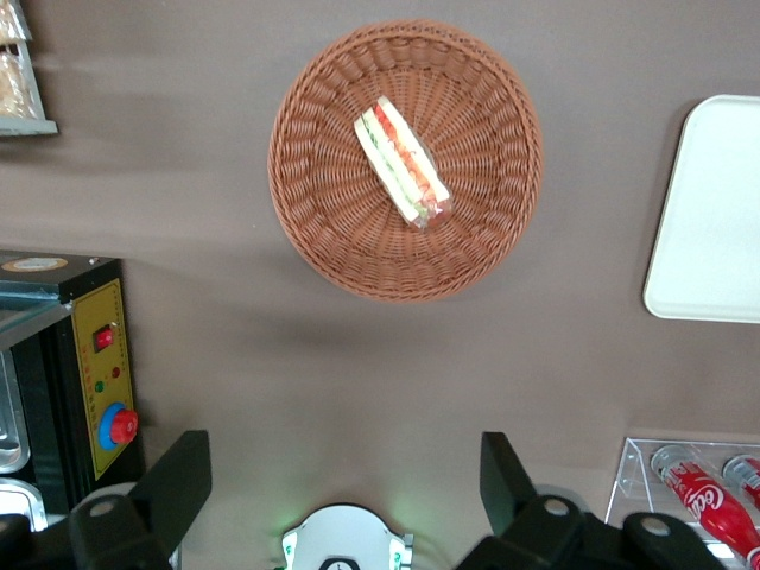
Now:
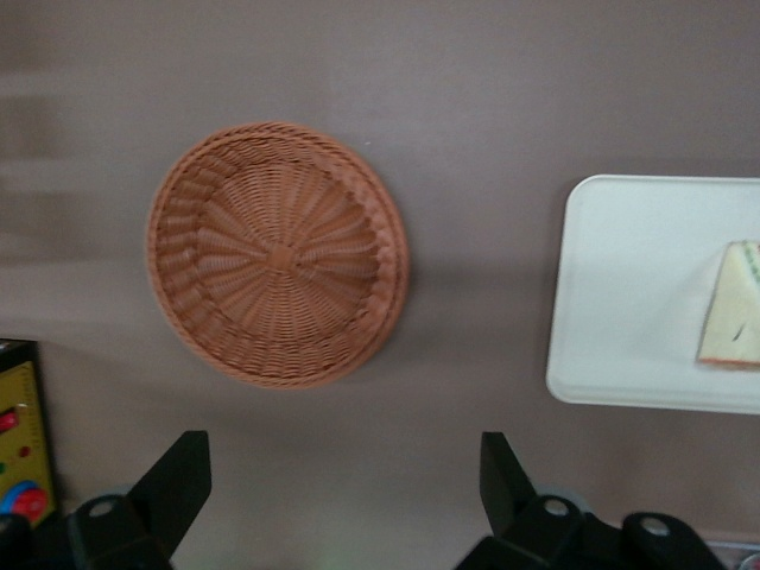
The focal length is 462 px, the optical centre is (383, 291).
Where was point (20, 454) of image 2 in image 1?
[113, 374]
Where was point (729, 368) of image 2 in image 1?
out of view
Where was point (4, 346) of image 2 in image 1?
[93, 261]
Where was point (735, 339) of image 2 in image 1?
out of view
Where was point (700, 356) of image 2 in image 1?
out of view
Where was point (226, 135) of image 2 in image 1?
[370, 33]
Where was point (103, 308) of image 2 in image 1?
[199, 222]
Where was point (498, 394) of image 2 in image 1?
[595, 312]
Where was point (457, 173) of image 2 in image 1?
[583, 90]
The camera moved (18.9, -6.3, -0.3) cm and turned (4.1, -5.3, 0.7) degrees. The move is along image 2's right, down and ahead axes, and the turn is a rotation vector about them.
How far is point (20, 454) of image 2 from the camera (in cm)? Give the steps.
In image 1: (113, 374)
Lens distortion: small
With the camera's turn undone = (113, 374) rotated by (-4.1, 5.3, -0.7) degrees = (165, 407)
Shift in x = 165 - 20 = 145 px
Pixels from centre = 165 - 383 = -218 px
Depth = (focal length × move right - pixels from centre × move ahead) / shift = (462 × 18.9 - (-218) × (-0.3)) / 145 = (8731.8 - 65.4) / 145 = 8666.4 / 145 = 59.8 cm
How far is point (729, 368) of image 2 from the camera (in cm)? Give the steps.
In image 1: out of view, so can't triangulate
Depth by eye ≈ 53.3 cm
